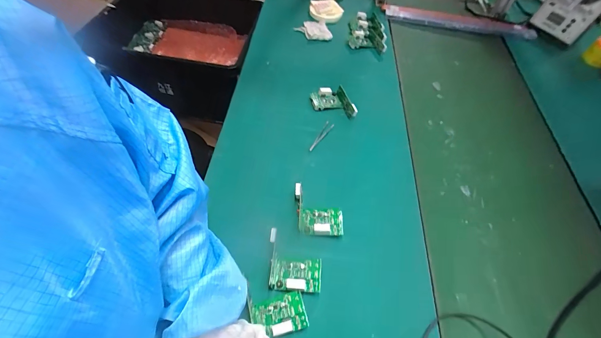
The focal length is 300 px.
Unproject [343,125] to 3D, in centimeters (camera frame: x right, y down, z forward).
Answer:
(10.4, -10.6, 72.0)

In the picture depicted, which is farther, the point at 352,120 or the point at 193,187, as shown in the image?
the point at 352,120

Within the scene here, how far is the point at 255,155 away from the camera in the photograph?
68.0 centimetres

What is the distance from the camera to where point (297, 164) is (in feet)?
2.24

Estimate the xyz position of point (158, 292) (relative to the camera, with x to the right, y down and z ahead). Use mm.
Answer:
(-147, 128, 306)

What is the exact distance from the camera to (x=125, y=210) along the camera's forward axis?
24.2 centimetres

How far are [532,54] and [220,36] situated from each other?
1.19 m

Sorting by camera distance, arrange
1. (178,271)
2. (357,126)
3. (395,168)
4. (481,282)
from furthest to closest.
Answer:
1. (357,126)
2. (395,168)
3. (481,282)
4. (178,271)

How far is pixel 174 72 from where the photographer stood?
3.411ft

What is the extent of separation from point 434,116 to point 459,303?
1.622ft

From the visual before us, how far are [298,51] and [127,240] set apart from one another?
76.7 cm

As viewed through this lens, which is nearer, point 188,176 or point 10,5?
point 10,5

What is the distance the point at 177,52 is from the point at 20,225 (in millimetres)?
1276

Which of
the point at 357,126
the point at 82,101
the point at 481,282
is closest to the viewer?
the point at 82,101

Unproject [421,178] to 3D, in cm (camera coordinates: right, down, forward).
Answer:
(26.9, 2.1, 65.7)

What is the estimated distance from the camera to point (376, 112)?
2.309 feet

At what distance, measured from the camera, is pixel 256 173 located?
26.11 inches

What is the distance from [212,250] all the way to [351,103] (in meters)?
0.49

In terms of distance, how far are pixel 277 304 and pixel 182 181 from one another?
27.1cm

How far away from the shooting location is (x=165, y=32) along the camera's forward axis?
4.330 feet

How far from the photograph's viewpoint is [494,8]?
101.1 centimetres

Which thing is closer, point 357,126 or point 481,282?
point 481,282

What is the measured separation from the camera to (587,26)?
2.920 feet
